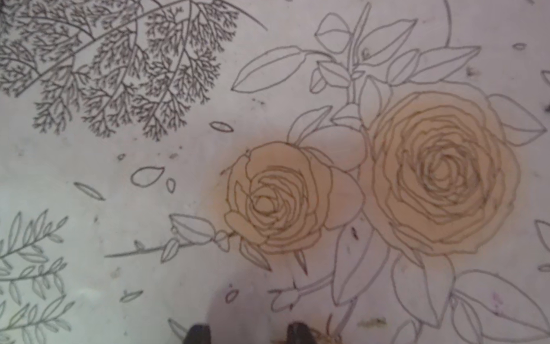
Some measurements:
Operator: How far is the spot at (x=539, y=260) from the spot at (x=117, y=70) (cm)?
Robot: 11.5 cm
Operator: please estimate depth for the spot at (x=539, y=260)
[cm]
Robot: 10.6 cm
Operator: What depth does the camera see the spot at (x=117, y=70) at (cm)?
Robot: 9.9 cm
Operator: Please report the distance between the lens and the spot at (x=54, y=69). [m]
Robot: 0.098 m
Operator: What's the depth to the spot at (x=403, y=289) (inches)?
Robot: 4.1 in
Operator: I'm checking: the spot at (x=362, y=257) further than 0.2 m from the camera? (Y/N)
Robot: N
